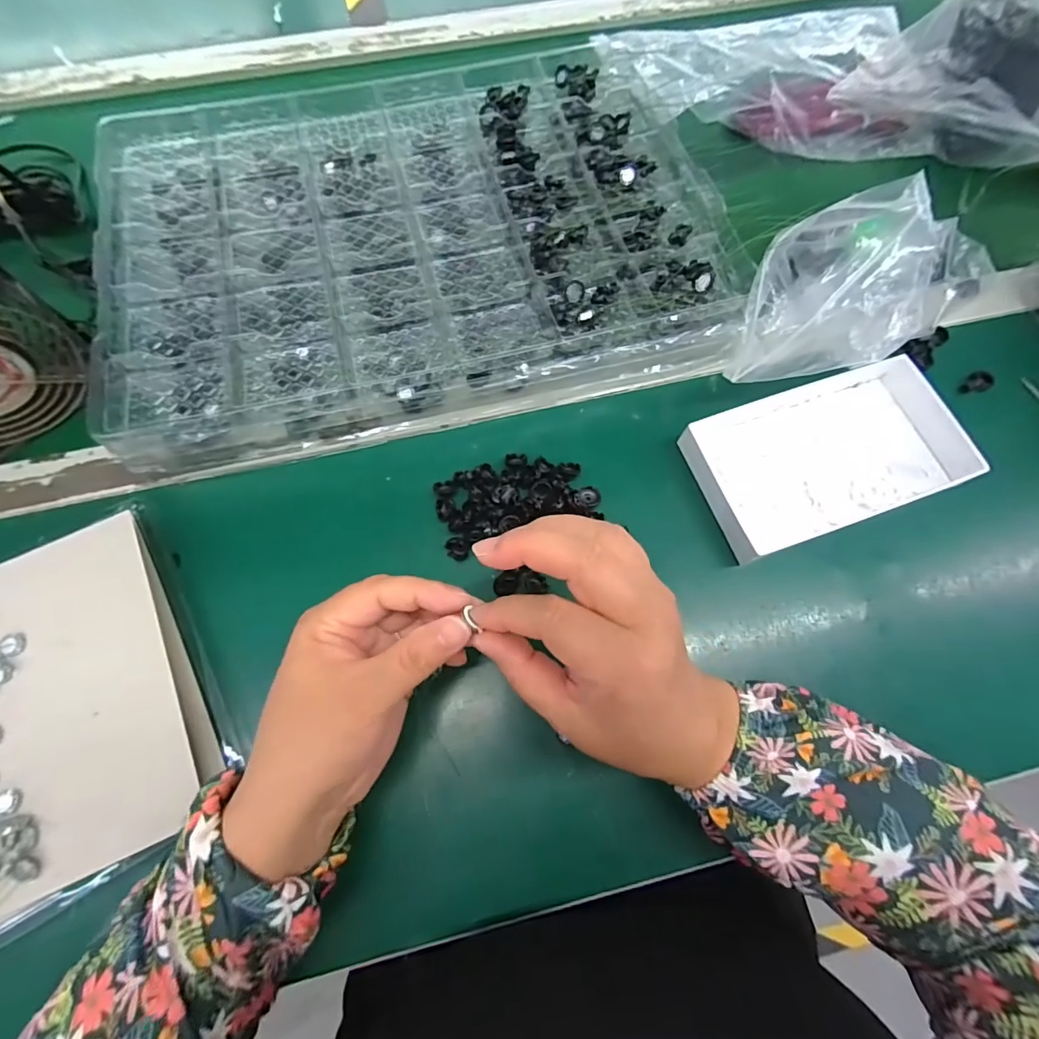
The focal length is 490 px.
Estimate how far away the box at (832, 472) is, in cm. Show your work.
Opposite edges: (704, 498), (950, 409)
Physical size ≈ 18.0 cm
Apparent size = √((950 - 704)² + (498 - 409)²) = 262 px
Distance from the camera = focal length · physical size / apparent size = 490 · 18.0 / 262 = 33.7 cm
